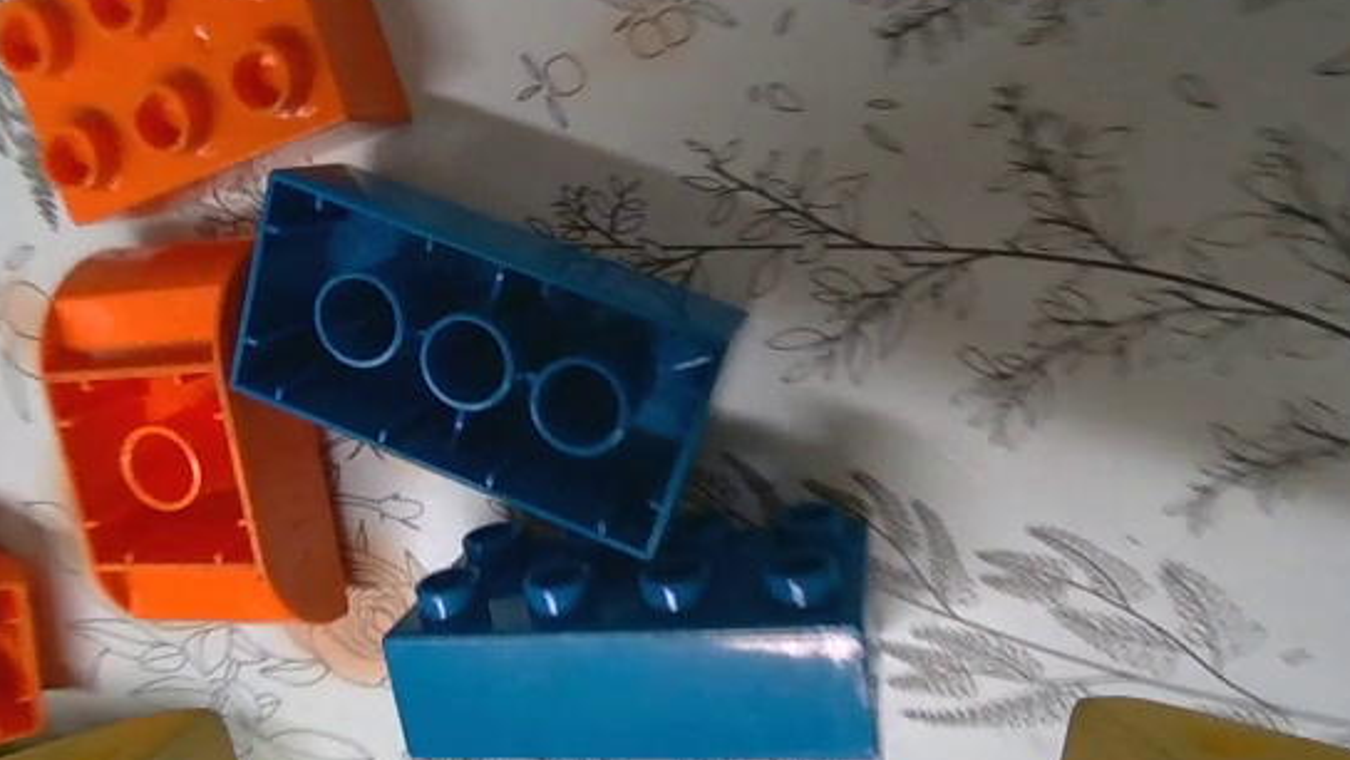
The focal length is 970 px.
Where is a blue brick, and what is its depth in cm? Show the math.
Pixel: (549, 646)
Edges: (390, 632), (862, 632)
Apparent span = 862 − 390 = 472 px
True span ≈ 6.1 cm
Distance = focal length × true span / apparent span = 970 × 6.1 / 472 = 12.5 cm
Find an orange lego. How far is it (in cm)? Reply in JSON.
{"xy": [214, 38], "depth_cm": 12.5}
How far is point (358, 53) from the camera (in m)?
0.13
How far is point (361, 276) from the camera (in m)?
0.13
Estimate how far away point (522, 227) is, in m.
0.14
